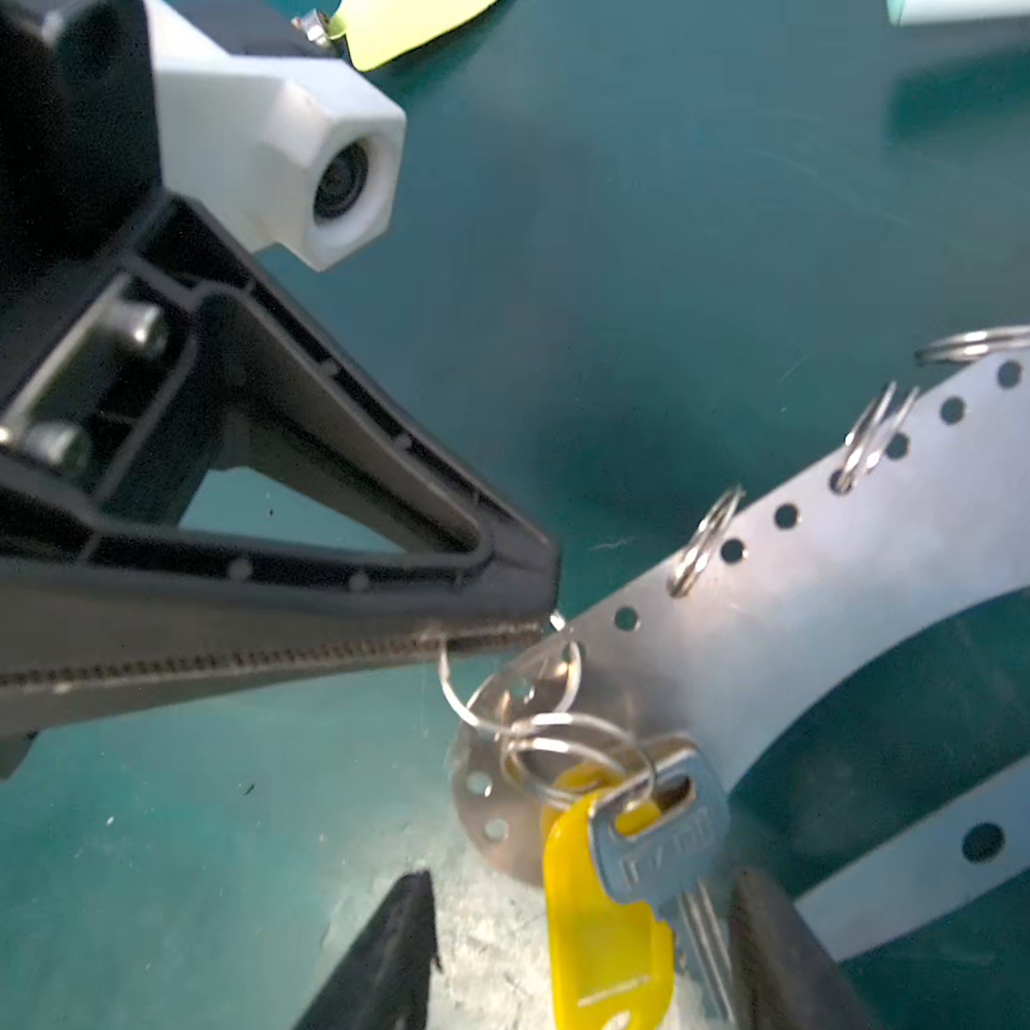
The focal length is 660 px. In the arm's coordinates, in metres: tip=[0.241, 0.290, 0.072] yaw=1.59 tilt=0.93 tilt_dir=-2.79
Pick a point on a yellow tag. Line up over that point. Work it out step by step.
Yellow tag: pixel (604, 944)
Where the gripper would land: (589, 894)
Error right in the picture ≈ -0.001 m
Error up in the picture ≈ -0.007 m
Picture right, in the arm's axes = (cos(yaw), sin(yaw)) = (cos(1.59), sin(1.59)) = (-0.019, 1.000)
Picture up, in the arm's axes = (-sin(yaw), cos(yaw)) = (-1.000, -0.019)
Move = error right * picture right + error up * picture up = -0.001 * (-0.019, 1.000) + (-0.007) * (-1.000, -0.019) = (0.007, -0.001) m
Goal = tip + move = (0.241, 0.290) + (0.007, -0.001) = (0.248, 0.289) m
Length of the move = sqrt(0.007^2 + (-0.001)^2) = 0.007 m
Lined up already (within 0.02 m)? 0.007 < 0.02, so yes
